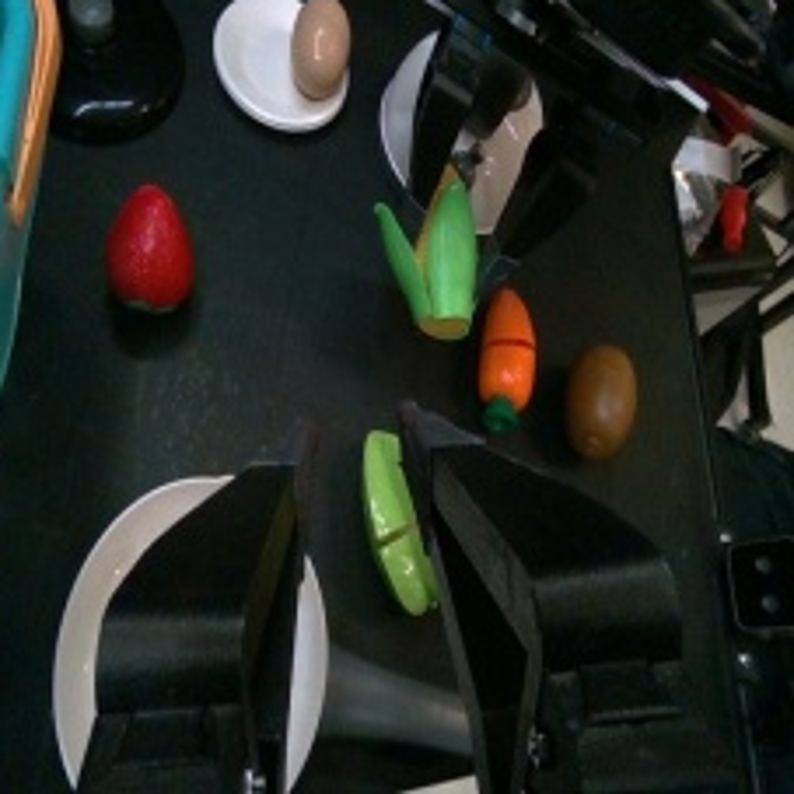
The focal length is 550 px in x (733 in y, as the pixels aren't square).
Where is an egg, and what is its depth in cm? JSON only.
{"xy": [320, 43], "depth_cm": 40.4}
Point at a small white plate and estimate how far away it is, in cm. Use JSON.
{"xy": [278, 57], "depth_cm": 43.2}
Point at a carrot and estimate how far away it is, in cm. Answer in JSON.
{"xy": [512, 355], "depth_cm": 36.3}
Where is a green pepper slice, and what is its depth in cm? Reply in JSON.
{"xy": [397, 522], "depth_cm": 30.1}
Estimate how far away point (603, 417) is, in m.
0.366
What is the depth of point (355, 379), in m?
0.358
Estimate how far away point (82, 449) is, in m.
0.297
